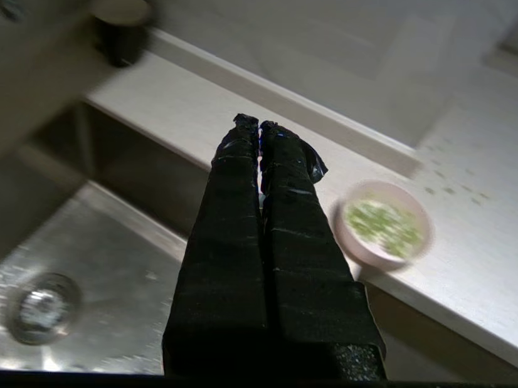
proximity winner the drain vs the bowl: The bowl
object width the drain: 10.6 cm
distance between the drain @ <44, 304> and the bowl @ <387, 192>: 55.0 cm
